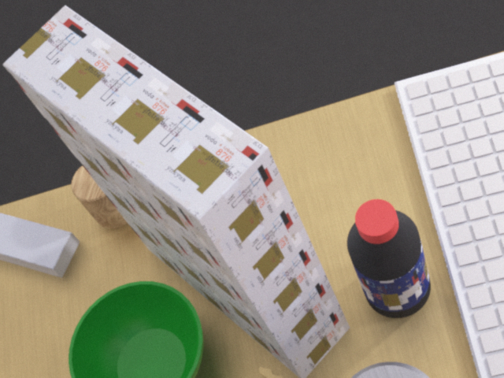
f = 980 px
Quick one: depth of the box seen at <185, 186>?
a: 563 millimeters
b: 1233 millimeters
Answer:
a
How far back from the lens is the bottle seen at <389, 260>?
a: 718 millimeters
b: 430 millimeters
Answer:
a
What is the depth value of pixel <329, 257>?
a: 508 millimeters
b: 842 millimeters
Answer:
b
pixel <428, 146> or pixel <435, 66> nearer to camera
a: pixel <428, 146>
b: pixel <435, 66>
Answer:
a
